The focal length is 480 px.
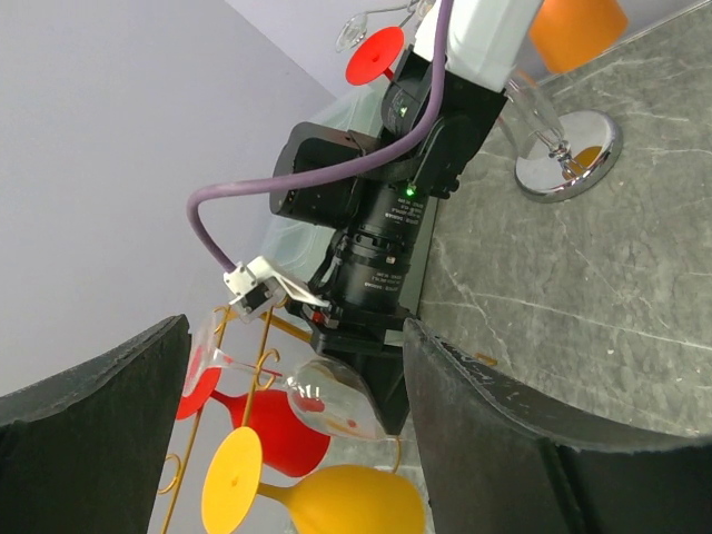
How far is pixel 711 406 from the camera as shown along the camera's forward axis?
0.457 metres

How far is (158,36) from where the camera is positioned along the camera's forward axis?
30.65 inches

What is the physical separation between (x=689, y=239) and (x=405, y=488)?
40.3 cm

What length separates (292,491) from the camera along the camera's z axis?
1.235 feet

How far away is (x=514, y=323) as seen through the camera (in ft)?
2.111

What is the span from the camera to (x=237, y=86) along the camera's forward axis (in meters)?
0.867

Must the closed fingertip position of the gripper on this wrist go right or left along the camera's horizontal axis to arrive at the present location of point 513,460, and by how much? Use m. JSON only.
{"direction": "right", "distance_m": 0.042}

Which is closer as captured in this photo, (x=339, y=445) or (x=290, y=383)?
(x=290, y=383)

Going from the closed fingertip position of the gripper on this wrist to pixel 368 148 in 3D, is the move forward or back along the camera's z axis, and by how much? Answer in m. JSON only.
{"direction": "forward", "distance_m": 0.205}

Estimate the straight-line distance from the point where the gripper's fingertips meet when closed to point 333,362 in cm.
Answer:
23.2

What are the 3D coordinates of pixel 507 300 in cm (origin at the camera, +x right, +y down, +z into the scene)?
(20.3, 4.6, 66.8)

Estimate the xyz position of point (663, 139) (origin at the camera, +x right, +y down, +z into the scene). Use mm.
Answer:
(376, -156, 621)

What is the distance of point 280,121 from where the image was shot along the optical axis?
3.013 feet

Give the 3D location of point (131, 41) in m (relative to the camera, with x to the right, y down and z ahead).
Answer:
(-0.363, -0.366, 0.746)

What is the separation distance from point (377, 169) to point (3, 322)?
53.8 centimetres

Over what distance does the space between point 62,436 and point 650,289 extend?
596 millimetres

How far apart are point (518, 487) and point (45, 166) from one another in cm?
75.2

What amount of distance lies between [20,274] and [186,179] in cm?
28.5

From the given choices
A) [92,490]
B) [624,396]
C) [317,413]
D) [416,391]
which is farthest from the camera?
[624,396]

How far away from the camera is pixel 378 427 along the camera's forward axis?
0.401m

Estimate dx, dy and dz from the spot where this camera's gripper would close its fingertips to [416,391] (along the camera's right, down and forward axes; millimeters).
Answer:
(35, 15, -17)

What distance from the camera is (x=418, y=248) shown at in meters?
0.802

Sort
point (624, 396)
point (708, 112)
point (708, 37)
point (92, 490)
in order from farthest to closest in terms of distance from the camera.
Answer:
1. point (708, 37)
2. point (708, 112)
3. point (624, 396)
4. point (92, 490)

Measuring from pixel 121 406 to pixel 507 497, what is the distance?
73 millimetres

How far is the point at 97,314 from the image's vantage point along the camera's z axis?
64.8 centimetres

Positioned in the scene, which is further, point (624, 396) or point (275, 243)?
point (275, 243)

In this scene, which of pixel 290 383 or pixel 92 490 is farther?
pixel 290 383
